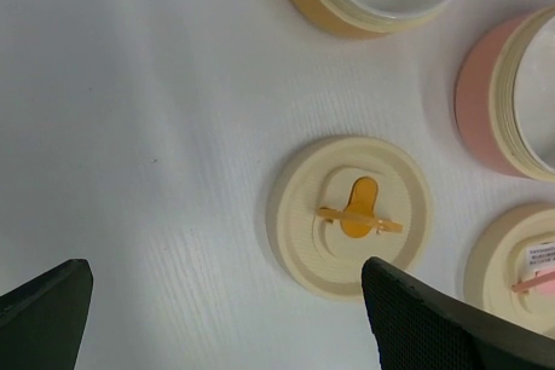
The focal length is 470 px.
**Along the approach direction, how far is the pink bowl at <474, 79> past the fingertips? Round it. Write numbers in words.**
eight inches

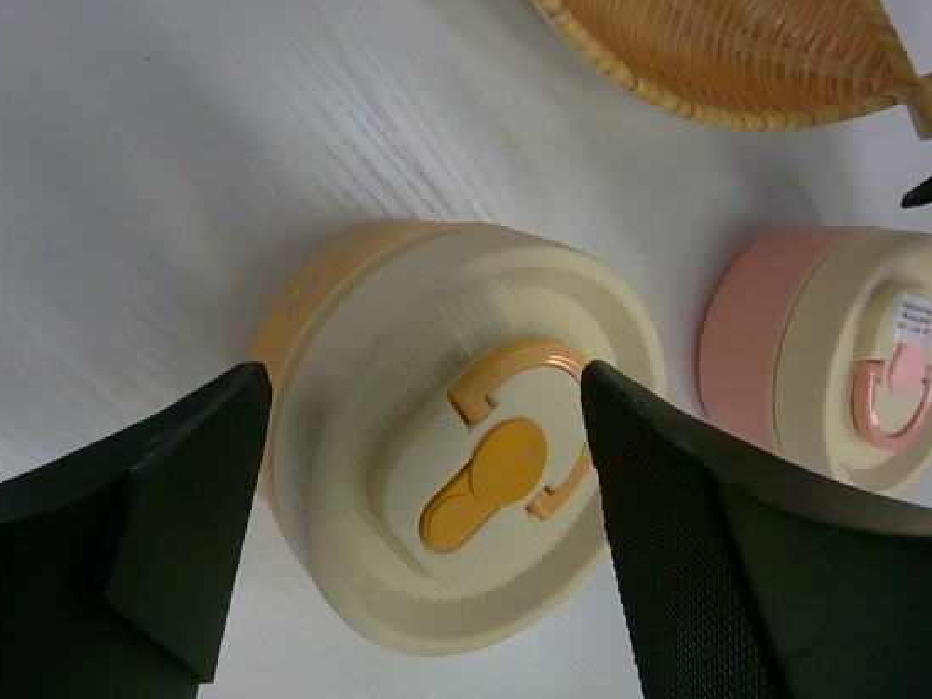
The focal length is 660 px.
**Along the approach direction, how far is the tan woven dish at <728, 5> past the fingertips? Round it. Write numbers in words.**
seven inches

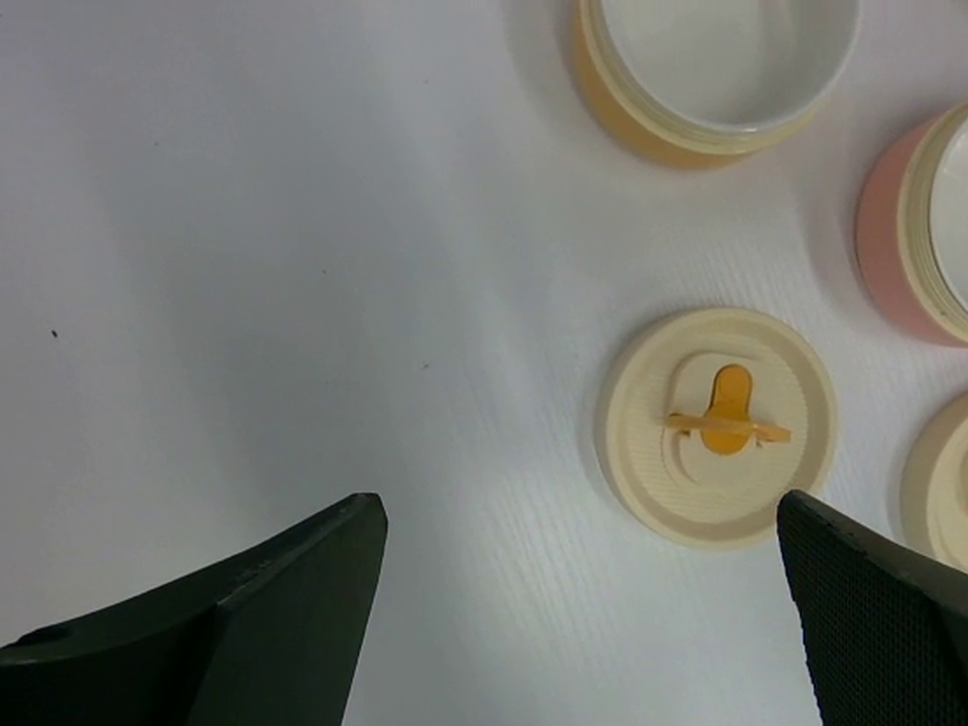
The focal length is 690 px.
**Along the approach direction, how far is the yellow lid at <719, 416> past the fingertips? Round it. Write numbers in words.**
five inches

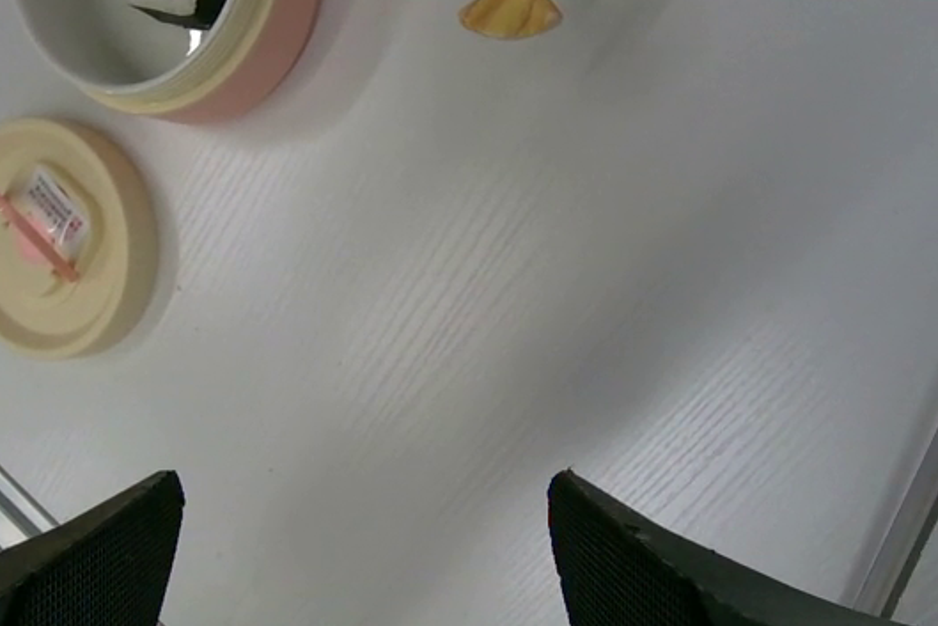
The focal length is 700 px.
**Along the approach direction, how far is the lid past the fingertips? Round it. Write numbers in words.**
eight inches

